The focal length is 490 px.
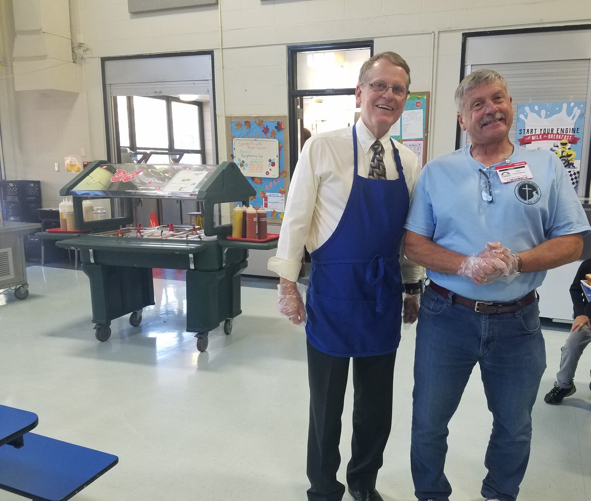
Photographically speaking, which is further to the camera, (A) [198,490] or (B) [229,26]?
(B) [229,26]

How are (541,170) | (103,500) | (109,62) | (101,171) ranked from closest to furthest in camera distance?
(541,170), (103,500), (101,171), (109,62)

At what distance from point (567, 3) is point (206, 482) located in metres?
4.78

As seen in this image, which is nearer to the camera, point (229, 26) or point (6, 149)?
point (229, 26)

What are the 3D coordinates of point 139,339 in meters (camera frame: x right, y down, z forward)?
(-1.23, 0.70, 3.88)

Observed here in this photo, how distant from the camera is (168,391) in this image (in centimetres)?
299

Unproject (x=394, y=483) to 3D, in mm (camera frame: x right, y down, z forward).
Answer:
(428, 1004, 2117)

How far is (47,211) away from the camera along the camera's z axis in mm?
6379

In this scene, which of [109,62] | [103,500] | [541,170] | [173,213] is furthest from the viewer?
[173,213]

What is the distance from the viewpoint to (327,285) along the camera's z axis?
1759mm

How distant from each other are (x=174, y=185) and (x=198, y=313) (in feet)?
3.30

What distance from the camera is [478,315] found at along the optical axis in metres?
1.60

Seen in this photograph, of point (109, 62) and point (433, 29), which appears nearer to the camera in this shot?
point (433, 29)

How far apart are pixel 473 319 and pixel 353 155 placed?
27.2 inches

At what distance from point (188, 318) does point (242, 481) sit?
163 centimetres

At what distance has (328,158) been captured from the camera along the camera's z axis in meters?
1.72

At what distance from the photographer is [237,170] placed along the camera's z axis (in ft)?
12.6

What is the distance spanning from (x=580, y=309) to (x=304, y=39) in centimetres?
395

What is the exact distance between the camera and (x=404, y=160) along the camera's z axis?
1.86 metres

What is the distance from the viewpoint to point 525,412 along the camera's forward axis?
5.51 feet

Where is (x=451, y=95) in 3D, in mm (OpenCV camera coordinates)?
(1548, -1533, 4855)

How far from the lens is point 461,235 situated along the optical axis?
62.6 inches

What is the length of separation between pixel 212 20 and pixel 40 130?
2926 mm
